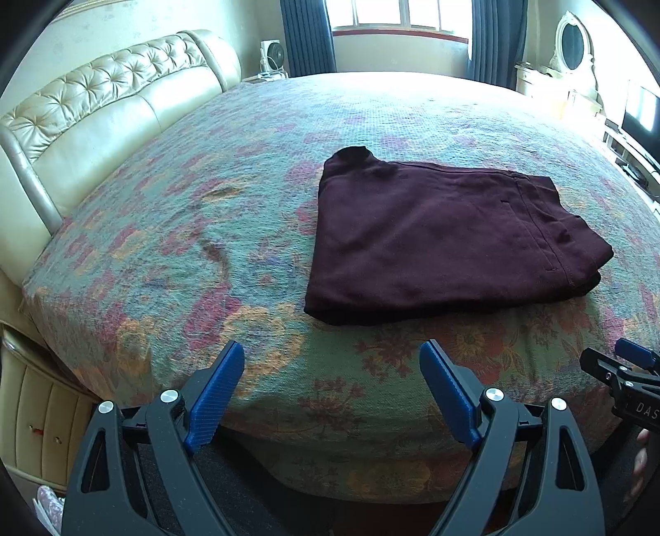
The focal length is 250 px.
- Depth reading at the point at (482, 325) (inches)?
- 6.8 in
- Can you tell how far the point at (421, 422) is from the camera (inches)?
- 5.7 in
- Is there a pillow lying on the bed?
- No, there is no pillow in view on the bed.
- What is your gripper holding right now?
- Nothing.
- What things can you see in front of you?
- I can see a bed with a floral bedspread and a tufted cream headboard, a folded dark purple cloth, blue curtains by a window, a white dressing table with an oval mirror, and part of a screen.
